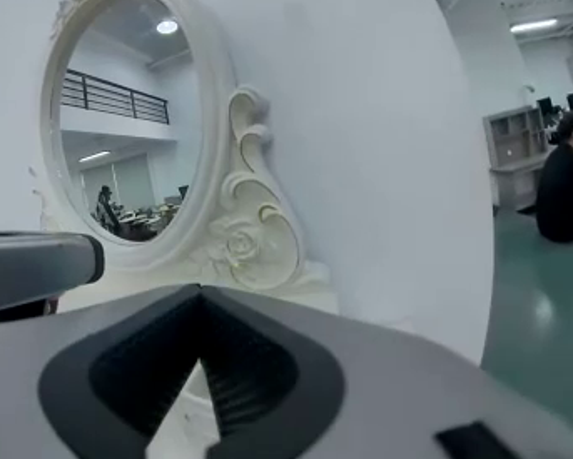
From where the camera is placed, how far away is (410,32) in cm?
31.5

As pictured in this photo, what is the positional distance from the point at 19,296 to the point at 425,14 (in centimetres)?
53.9

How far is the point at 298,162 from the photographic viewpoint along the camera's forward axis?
38.5 centimetres

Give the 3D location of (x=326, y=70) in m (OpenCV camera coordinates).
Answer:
(0.074, -0.232, 0.342)

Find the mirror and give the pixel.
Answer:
(119, 122)

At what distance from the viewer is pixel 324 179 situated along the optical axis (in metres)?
0.389

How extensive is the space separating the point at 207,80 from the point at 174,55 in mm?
141

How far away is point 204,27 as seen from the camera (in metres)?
0.297

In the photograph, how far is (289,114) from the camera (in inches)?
14.37

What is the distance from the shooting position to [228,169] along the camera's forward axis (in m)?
0.359

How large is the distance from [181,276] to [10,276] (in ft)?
1.243

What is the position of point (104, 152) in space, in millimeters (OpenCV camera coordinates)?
(-419, -163, 465)

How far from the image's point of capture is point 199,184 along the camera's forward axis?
1.193ft

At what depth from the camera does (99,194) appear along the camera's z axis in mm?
483

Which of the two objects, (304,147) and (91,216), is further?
(91,216)

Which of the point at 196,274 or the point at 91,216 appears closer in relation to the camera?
the point at 196,274

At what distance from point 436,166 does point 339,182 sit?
14.9 centimetres
